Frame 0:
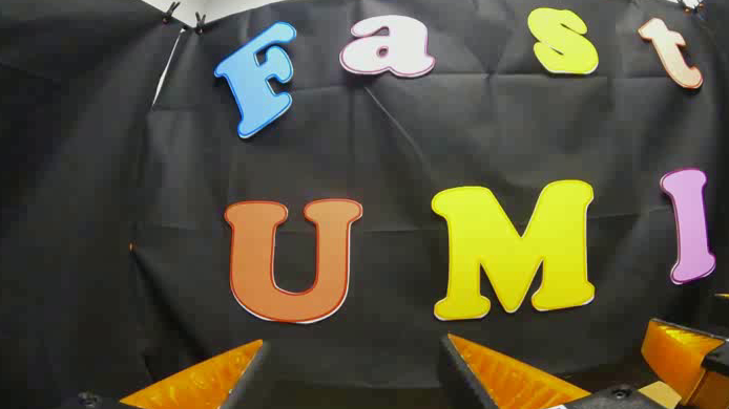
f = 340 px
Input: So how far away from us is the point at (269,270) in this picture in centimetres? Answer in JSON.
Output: {"result_cm": 62.4}
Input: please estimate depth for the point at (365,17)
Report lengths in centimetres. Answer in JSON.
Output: {"result_cm": 71.1}
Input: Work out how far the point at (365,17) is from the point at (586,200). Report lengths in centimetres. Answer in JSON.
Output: {"result_cm": 69.4}
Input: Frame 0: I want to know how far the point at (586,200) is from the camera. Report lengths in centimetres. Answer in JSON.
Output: {"result_cm": 55.6}
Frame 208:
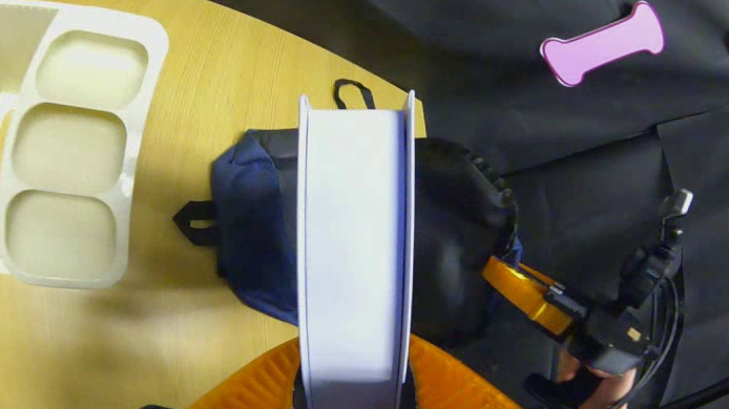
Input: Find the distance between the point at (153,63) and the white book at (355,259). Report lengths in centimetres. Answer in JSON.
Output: {"result_cm": 23.0}
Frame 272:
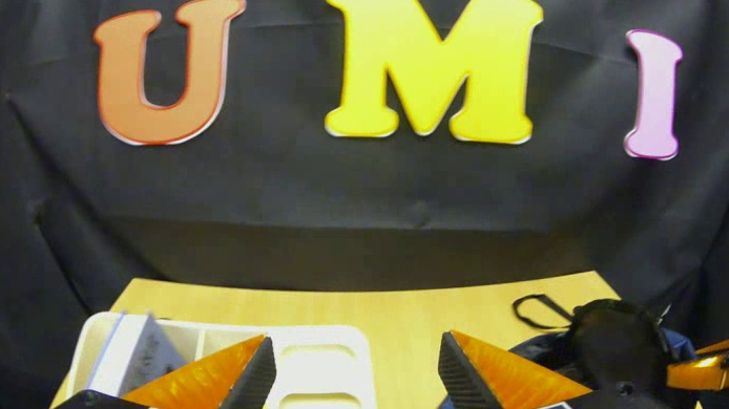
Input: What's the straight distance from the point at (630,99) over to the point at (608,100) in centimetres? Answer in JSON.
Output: {"result_cm": 5.5}
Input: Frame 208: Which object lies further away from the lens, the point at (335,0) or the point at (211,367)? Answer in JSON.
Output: {"result": "point at (335,0)"}
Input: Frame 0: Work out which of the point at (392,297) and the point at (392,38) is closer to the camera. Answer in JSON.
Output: {"result": "point at (392,297)"}
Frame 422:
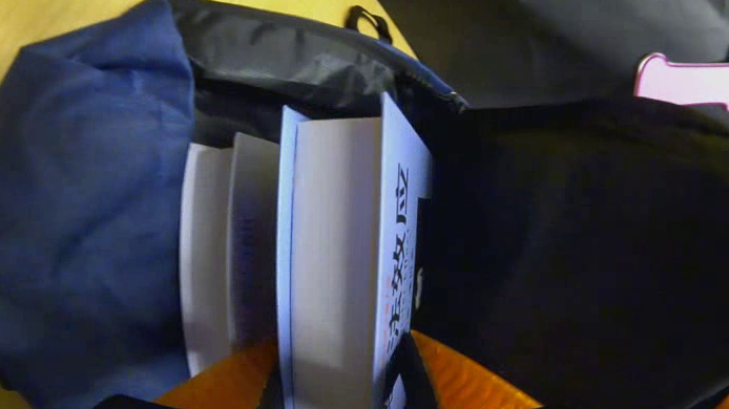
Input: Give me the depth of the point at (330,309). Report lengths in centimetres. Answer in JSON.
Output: {"result_cm": 9.1}
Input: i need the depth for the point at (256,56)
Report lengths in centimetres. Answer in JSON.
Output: {"result_cm": 14.1}
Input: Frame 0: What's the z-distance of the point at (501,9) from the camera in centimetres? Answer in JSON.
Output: {"result_cm": 66.5}
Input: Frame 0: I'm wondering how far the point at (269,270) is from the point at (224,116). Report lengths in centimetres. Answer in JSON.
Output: {"result_cm": 40.1}
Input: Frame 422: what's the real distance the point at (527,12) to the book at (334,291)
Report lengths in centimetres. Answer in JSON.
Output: {"result_cm": 40.8}
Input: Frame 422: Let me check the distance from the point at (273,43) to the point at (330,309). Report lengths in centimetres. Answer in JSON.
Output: {"result_cm": 14.0}
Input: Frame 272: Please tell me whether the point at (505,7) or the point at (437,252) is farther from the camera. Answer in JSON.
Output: {"result": "point at (437,252)"}
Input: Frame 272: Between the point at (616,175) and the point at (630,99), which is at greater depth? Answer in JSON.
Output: {"result": "point at (616,175)"}
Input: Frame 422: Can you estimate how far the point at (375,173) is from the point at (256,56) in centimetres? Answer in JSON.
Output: {"result_cm": 10.5}
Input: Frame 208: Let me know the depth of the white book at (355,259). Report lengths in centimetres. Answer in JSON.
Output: {"result_cm": 11.1}
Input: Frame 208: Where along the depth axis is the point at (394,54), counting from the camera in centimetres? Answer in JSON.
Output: {"result_cm": 57.7}
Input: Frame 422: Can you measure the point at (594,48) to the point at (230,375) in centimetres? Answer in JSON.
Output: {"result_cm": 49.2}
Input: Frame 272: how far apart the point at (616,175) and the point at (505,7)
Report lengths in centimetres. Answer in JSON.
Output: {"result_cm": 39.0}
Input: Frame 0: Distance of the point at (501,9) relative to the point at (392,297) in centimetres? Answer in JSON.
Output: {"result_cm": 81.0}
